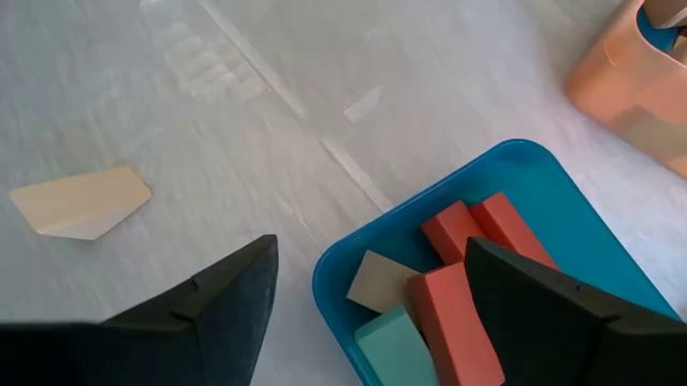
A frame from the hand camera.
depth from camera for the blue tray
1. 17 cm
2. 4 cm
3. 2 cm
4. 8 cm
Answer: 1.
What's the depth of the tan block in this frame?
1. 4 cm
2. 40 cm
3. 9 cm
4. 19 cm
Answer: 4.
the tan block how wide
1. 8 cm
2. 4 cm
3. 15 cm
4. 2 cm
Answer: 2.
